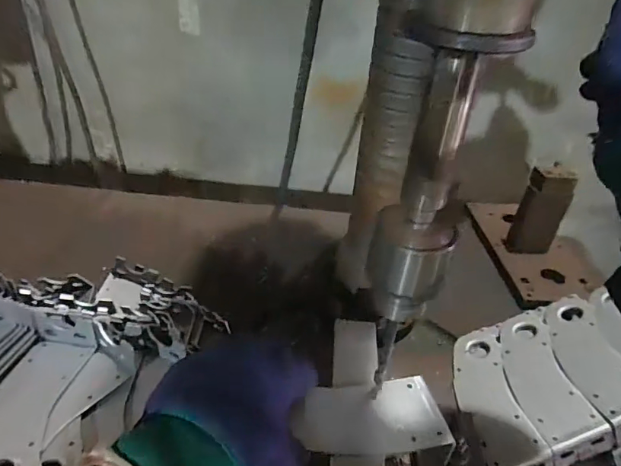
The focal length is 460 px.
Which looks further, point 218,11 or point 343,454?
point 218,11

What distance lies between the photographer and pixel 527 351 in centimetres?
53.8

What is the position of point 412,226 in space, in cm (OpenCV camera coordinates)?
(6.1, -0.4, 27.6)

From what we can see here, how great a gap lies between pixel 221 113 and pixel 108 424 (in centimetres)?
116.1

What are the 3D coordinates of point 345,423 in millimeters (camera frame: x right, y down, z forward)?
(28, 147, 353)

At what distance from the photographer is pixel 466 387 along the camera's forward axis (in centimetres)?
52.4

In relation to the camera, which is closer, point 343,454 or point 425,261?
point 425,261

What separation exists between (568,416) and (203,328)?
16.20 inches

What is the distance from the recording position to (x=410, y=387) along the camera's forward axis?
38.2 cm

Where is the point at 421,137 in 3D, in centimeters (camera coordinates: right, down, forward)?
(5.8, -5.0, 24.4)

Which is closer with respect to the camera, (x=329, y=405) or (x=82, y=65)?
(x=329, y=405)

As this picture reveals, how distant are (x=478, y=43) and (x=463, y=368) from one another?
0.429m

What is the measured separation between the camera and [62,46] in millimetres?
1157

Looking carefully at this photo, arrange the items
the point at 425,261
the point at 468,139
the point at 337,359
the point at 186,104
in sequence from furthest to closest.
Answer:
1. the point at 186,104
2. the point at 468,139
3. the point at 337,359
4. the point at 425,261

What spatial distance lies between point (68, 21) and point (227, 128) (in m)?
0.485

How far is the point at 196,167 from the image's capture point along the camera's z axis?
1447 millimetres

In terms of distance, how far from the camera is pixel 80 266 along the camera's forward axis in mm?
757

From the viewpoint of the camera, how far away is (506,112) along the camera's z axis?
1.177m

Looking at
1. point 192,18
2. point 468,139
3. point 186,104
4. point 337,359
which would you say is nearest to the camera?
point 337,359

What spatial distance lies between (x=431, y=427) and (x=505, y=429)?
152 mm

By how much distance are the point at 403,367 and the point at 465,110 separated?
0.397m

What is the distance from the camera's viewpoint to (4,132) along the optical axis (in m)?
1.453

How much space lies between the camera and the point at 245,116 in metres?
1.437
